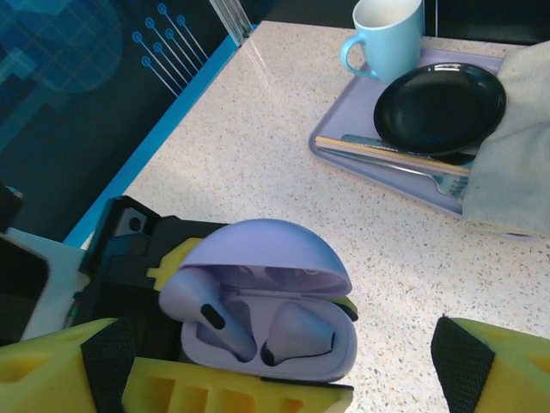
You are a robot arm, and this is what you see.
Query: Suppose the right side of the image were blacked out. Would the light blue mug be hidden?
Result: Yes.
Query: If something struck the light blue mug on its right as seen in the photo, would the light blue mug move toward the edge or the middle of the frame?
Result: The middle.
